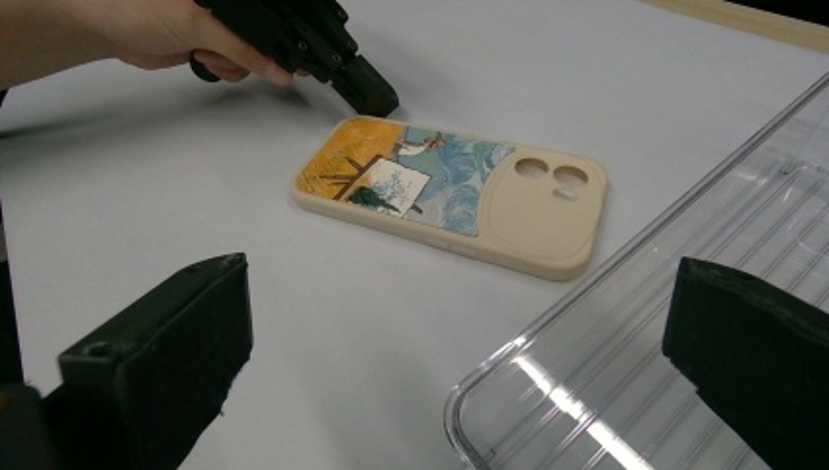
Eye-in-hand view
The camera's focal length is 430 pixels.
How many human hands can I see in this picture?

One hand

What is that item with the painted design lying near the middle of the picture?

A phone case

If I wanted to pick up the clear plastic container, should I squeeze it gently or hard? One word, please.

Gently

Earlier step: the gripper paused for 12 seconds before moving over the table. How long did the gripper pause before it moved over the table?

12 seconds

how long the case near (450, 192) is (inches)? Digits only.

6.5

